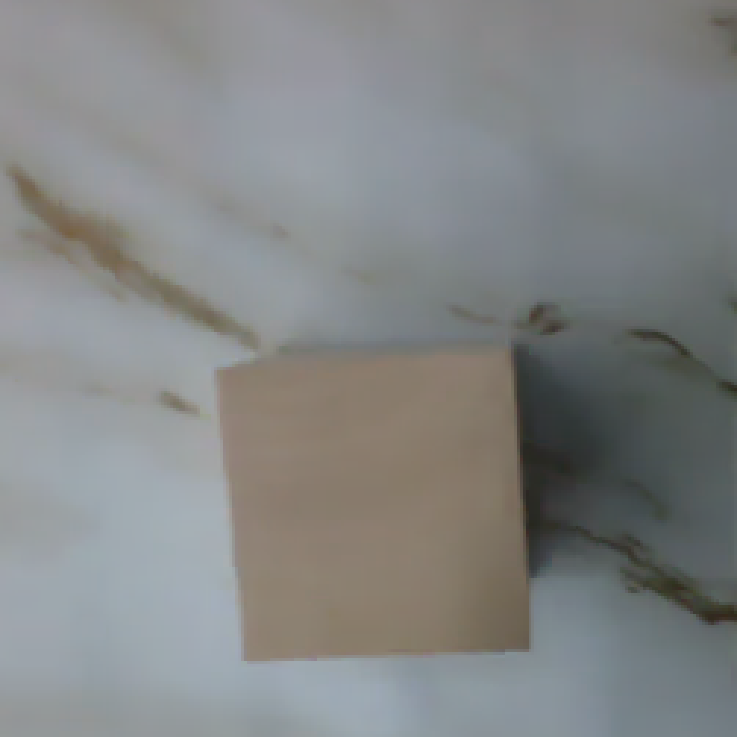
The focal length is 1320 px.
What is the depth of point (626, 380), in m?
0.302
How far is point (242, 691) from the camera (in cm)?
32.3
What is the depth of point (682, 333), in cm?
29.9
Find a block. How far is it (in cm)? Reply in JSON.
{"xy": [371, 436], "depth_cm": 25.1}
